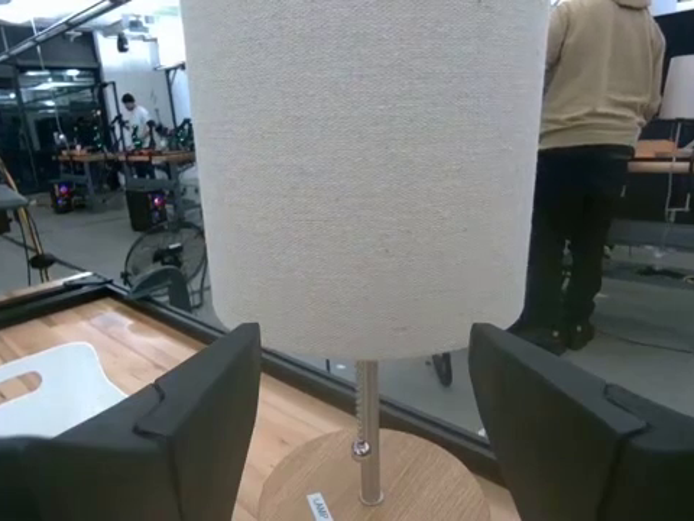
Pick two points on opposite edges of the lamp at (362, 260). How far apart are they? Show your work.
Real size ≈ 13.4 cm
Edges: (210, 260), (525, 260)
Apparent size = 525 - 210 = 315 px
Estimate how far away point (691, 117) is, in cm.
191.5
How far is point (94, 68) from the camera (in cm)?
464.1
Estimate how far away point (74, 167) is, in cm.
469.9
